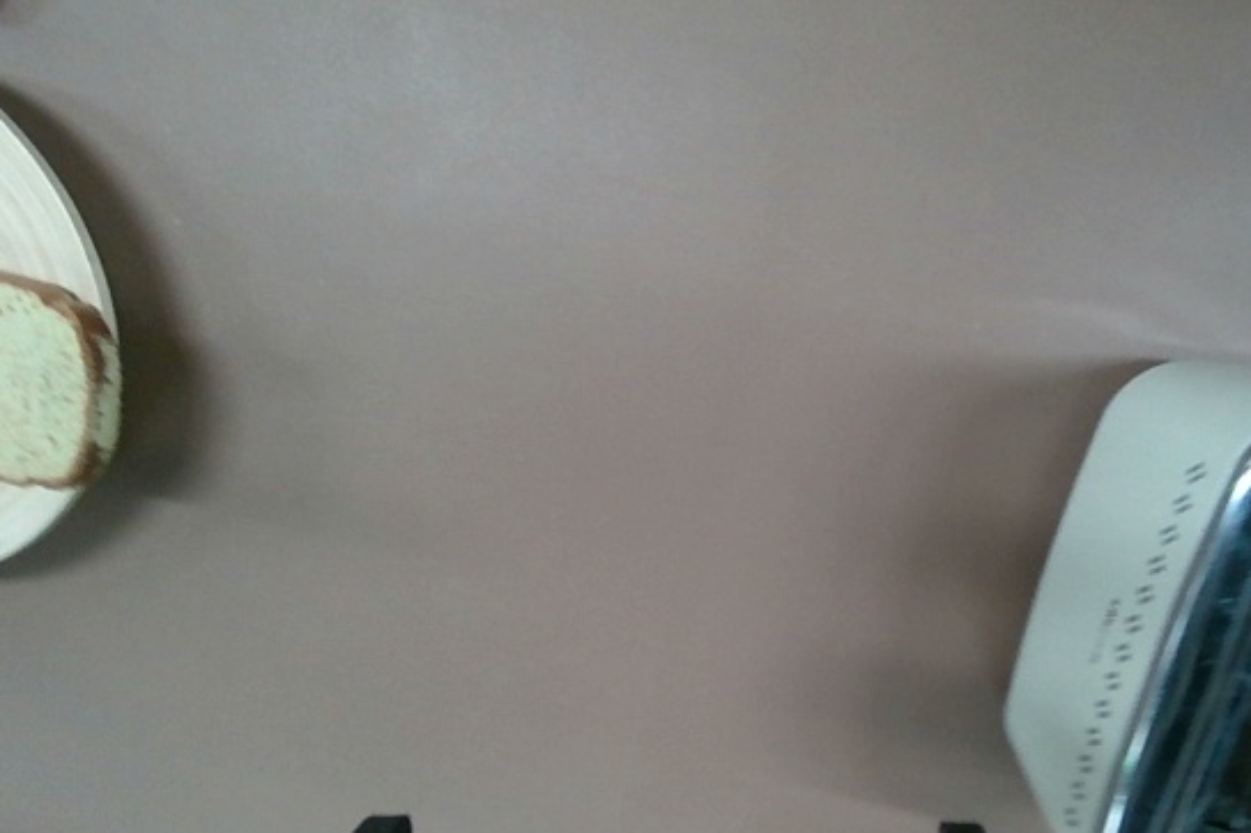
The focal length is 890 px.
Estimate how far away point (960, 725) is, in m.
0.533
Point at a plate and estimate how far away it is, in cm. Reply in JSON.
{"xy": [42, 235], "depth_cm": 47.1}
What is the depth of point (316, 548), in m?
0.533
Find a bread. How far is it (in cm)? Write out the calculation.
Location: (58, 346)
Edges: (59, 288), (59, 488)
Size in pixels = 488 - 288 = 200 px
Actual size ≈ 10.5 cm
Depth = focal length * actual size / size in pixels = 890 * 10.5 / 200 = 46.7 cm
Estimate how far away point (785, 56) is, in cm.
45.4
